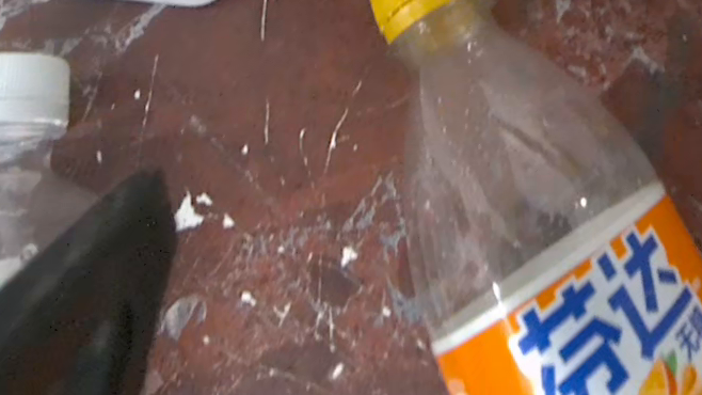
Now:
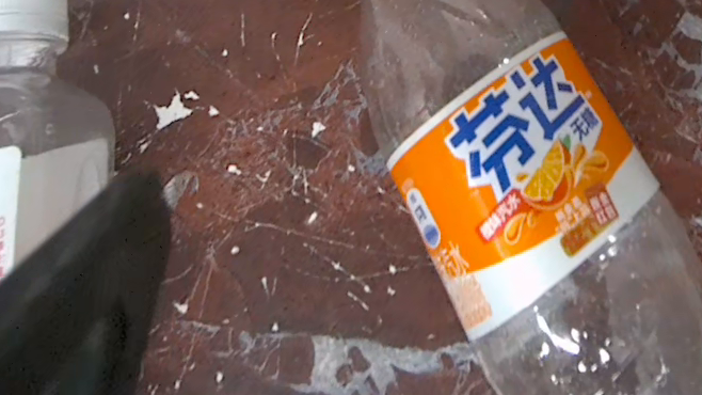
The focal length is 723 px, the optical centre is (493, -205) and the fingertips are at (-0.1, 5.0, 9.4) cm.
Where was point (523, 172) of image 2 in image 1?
out of view
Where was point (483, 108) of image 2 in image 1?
[561, 304]
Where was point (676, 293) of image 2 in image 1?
out of view
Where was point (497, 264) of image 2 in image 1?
out of view
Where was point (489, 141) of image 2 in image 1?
[567, 354]
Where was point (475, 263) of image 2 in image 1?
out of view
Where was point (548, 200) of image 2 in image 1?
out of view
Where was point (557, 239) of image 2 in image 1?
out of view
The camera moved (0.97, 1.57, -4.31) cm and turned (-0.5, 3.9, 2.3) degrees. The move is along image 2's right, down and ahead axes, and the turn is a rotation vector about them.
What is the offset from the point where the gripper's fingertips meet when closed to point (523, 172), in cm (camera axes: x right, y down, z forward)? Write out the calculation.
Same point in image 1: out of view, so can't triangulate
Estimated depth ≈ 18.0 cm
Right of the camera ≈ 0.8 cm
Down from the camera ≈ 8.8 cm
From the fingertips = (right, down, depth) − fingertips = (0.8, 8.8, 18.0) − (-0.1, 5.0, 9.4) = (0.9, 3.8, 8.6) cm
Between the fingers? no
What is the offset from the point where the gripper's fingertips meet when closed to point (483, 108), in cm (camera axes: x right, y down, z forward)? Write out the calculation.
Same point in image 1: (561, 304)
Lens distortion: small
Corrected for the turn = (561, 304) rotated by (0.5, -3.9, -2.3) degrees = (531, 290)
Parallax in y = 290 − 108 = 182 px
Pixels from centre = 290 − (-205) = 495 px
Depth = (focal length × move down − pixels from centre × move ahead) / parallax = (723 × 1.57 − 495 × (-4.31)) / 182 = (1135.11 − (-2133.45)) / 182 = 3268.56 / 182 = 18.0 cm
Right of the camera ≈ -0.2 cm
Down from the camera ≈ 7.3 cm
From the fingertips = (right, down, depth) − fingertips = (-0.2, 7.3, 18.0) − (-0.1, 5.0, 9.4) = (-0.1, 2.3, 8.6) cm
Between the fingers? no
